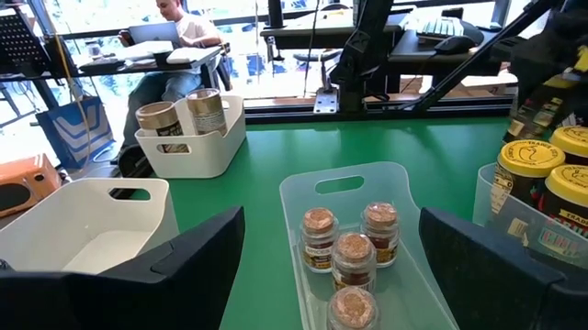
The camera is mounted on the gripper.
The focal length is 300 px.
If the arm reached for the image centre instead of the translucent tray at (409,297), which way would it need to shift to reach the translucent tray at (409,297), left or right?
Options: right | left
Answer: right
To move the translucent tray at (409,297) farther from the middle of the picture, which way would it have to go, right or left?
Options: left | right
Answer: right
